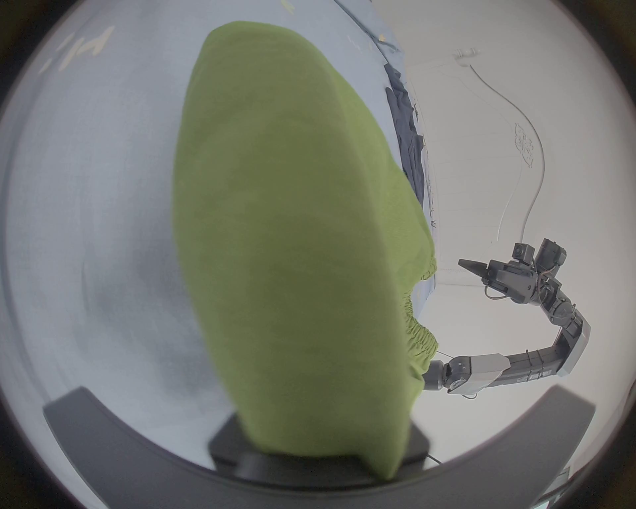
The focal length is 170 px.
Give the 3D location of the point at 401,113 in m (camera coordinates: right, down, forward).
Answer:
(0.234, -0.393, 0.363)

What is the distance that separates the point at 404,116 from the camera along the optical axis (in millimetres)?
378

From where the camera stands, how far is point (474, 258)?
2.115ft

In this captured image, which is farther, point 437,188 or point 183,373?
point 437,188

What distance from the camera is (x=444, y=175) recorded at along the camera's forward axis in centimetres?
69.2

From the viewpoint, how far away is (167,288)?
56 mm

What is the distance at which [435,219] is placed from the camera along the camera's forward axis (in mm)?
753

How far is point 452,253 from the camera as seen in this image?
2.333 feet

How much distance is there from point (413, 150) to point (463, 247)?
56.8 cm

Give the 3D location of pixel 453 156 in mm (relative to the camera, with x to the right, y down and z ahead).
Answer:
(682, -490, 644)

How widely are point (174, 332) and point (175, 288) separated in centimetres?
2.0

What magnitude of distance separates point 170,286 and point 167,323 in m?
0.016

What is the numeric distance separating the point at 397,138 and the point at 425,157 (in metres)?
0.590

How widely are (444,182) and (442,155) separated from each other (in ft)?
0.477

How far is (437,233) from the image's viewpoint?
75.3 centimetres

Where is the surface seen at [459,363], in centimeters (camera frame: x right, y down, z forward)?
(36.6, 28.1, 31.2)

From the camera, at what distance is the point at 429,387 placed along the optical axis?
0.310m

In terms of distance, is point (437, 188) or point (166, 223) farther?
point (437, 188)

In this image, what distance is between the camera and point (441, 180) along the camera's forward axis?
27.84 inches

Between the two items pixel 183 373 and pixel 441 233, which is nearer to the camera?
pixel 183 373

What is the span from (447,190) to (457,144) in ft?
0.839
